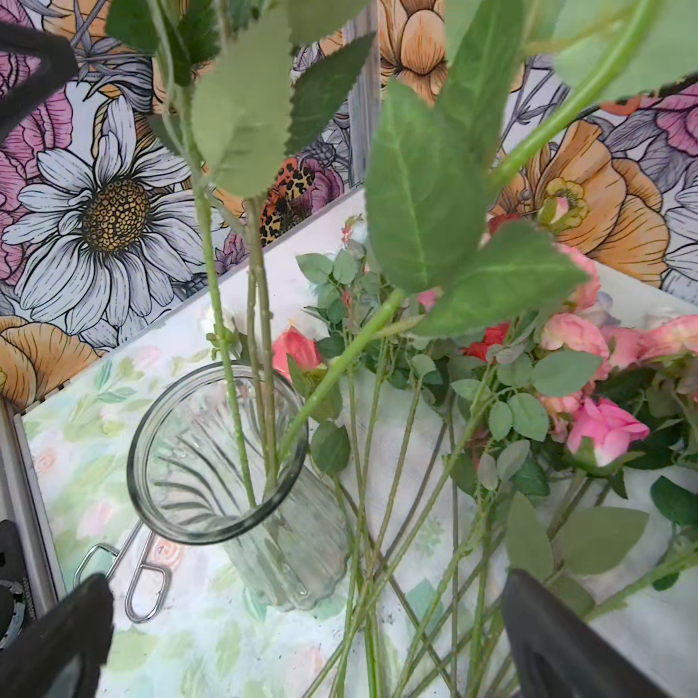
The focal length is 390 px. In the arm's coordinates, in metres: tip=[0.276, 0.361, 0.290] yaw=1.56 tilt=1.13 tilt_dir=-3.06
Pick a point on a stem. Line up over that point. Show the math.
Stem: pixel (619, 54)
Going straight down, the gripper lands at: (374, 657)
Gap right in the image ≈ 0.078 m
Gap up in the image ≈ 0.079 m
Image right, in the arm's axes = (cos(yaw), sin(yaw)) = (cos(1.56), sin(1.56)) = (0.011, 1.000)
Image up, in the arm's axes = (-sin(yaw), cos(yaw)) = (-1.000, 0.011)
Move = gap right × image right + gap up × image up = 0.078 × (0.011, 1.000) + 0.079 × (-1.000, 0.011) = (-0.078, 0.079) m
New position = tip + move = (0.276, 0.361) + (-0.078, 0.079) = (0.198, 0.440) m
Length of the move = √((-0.078)² + 0.079²) = 0.111 m
Lined up already (within 0.02 m)? 0.111 ≥ 0.02, so no
